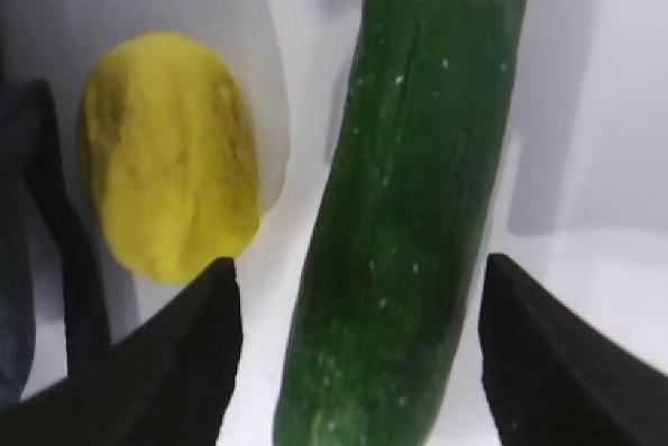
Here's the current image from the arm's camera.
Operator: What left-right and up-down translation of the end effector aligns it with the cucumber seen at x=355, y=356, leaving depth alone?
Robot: 1 millimeter to the left, 6 millimeters down
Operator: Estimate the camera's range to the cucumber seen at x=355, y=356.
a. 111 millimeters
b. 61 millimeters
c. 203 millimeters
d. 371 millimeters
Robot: a
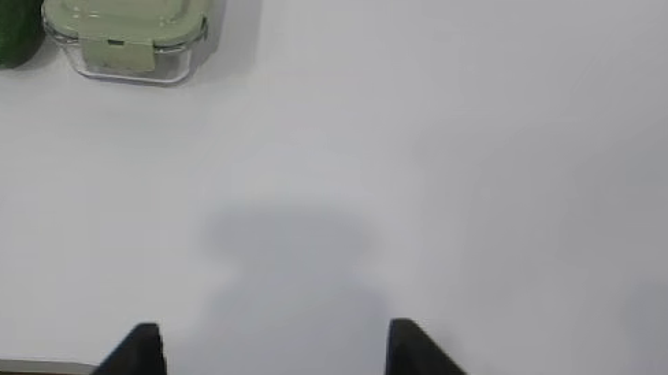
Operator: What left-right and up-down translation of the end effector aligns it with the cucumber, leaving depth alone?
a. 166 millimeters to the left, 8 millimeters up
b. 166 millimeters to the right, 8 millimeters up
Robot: a
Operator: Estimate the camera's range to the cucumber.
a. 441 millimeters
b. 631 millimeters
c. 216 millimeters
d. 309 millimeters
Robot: a
